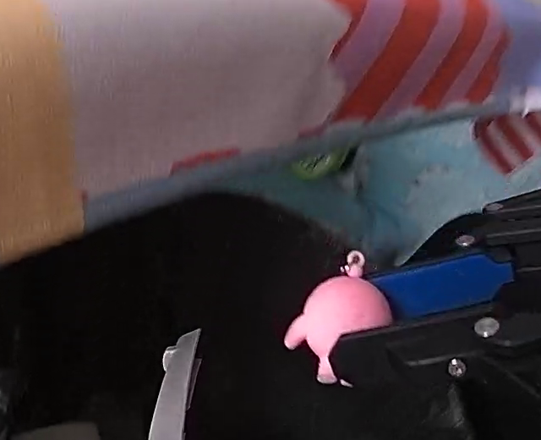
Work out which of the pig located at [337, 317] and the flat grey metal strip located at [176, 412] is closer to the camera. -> The flat grey metal strip
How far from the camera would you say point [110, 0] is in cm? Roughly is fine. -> Around 12 centimetres
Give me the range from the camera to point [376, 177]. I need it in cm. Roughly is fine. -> Around 60 centimetres
